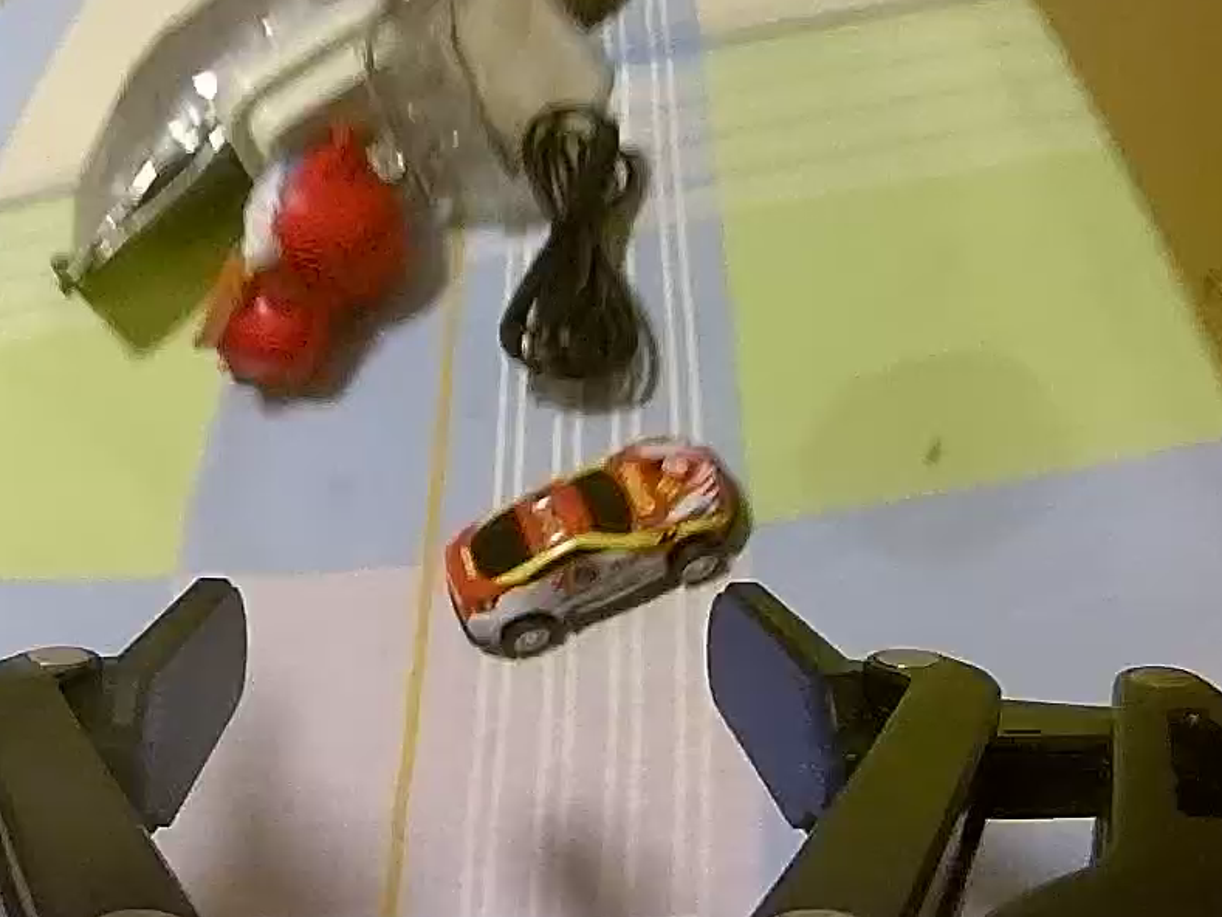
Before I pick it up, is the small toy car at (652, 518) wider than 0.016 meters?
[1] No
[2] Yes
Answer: 2
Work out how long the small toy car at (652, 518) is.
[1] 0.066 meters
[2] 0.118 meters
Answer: 1
